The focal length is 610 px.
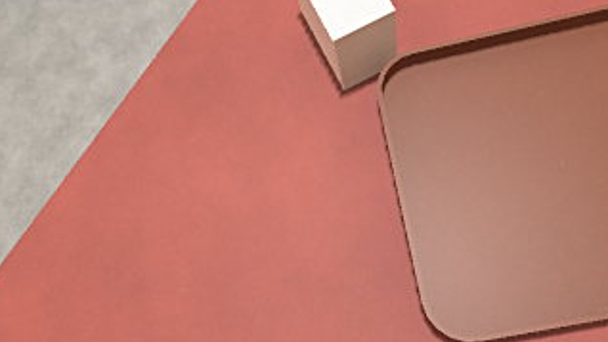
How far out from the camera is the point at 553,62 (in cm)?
27.3

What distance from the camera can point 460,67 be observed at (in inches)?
11.01

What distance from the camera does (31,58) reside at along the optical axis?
141.9 cm

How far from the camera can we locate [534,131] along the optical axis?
0.866 ft

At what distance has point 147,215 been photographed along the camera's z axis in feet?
0.934

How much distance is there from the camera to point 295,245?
0.268 meters

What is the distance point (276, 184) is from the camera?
279 millimetres

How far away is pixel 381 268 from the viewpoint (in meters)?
0.258
